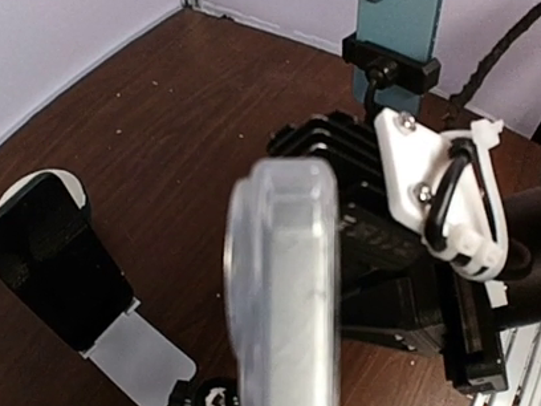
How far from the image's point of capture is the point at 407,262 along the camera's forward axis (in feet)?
0.408

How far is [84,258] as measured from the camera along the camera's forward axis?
0.299 metres

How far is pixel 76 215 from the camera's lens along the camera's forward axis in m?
0.282

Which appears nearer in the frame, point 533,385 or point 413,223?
point 413,223

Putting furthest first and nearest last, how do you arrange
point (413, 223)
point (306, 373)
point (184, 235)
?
point (184, 235), point (413, 223), point (306, 373)

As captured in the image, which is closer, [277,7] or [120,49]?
[120,49]

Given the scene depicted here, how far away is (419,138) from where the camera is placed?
0.125 m

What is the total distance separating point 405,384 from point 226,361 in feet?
0.565

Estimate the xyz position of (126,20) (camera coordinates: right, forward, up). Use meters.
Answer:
(-0.262, 0.748, 0.338)

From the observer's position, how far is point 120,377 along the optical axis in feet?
1.251

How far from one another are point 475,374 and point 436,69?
0.268 metres

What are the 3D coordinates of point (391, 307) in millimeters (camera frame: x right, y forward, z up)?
(47, 163, -39)

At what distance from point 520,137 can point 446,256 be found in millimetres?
601

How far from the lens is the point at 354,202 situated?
0.109 meters

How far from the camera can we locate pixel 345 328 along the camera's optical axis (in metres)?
0.181

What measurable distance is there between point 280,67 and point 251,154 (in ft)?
0.655

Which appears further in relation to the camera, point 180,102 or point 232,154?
point 180,102

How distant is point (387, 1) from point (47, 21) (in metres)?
0.534

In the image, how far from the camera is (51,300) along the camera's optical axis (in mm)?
285

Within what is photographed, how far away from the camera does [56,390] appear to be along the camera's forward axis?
0.376m

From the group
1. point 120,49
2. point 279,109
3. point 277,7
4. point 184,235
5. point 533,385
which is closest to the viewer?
point 533,385

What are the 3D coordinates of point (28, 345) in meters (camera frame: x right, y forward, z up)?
(-0.255, 0.403, -0.143)

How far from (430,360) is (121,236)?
357 millimetres
